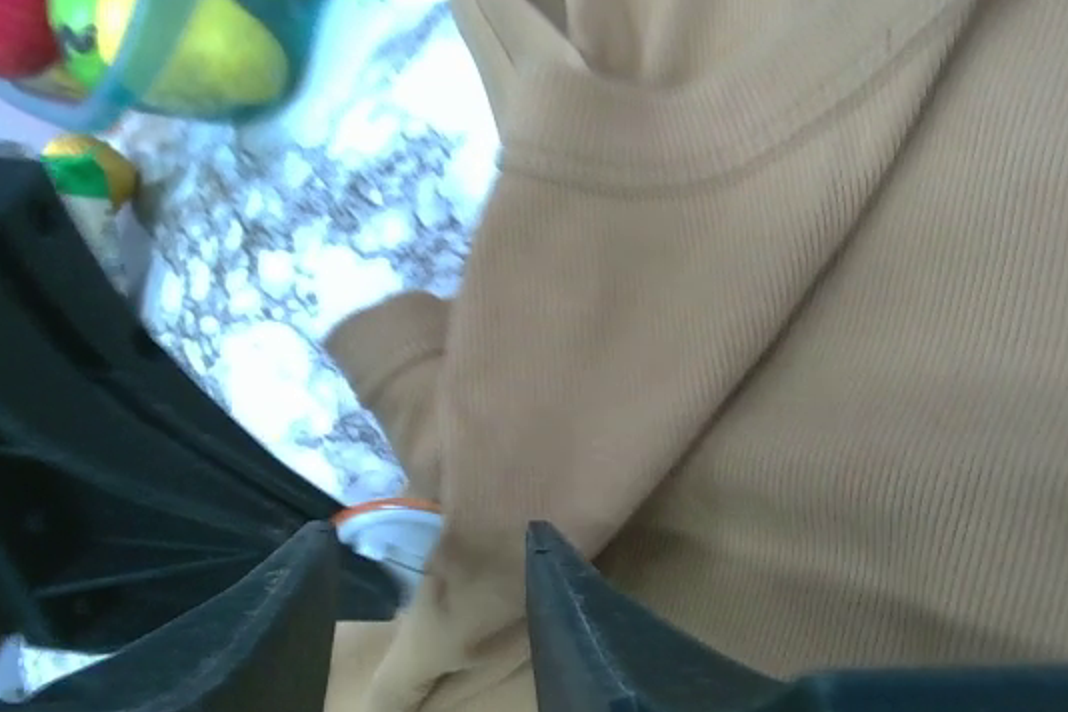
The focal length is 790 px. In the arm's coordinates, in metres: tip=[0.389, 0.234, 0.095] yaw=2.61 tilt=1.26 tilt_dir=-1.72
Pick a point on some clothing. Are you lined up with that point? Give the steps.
Clothing: at (765, 343)
Spot straight below the gripper: (651, 555)
Offset right in the image ~ 0.036 m
Offset up in the image ~ 0.045 m
Image right, in the arm's axes = (cos(yaw), sin(yaw)) = (cos(2.61), sin(2.61)) = (-0.862, 0.507)
Image up, in the arm's axes = (-sin(yaw), cos(yaw)) = (-0.507, -0.862)
Move = offset right * image right + offset up * image up = 0.036 * (-0.862, 0.507) + 0.045 * (-0.507, -0.862) = (-0.054, -0.021) m
Target = tip + move = (0.389, 0.234) + (-0.054, -0.021) = (0.335, 0.213) m
Length of the move = sqrt((-0.054)**2 + (-0.021)**2) = 0.058 m
Lined up (within 0.02 m)? 0.058 >= 0.02, so no
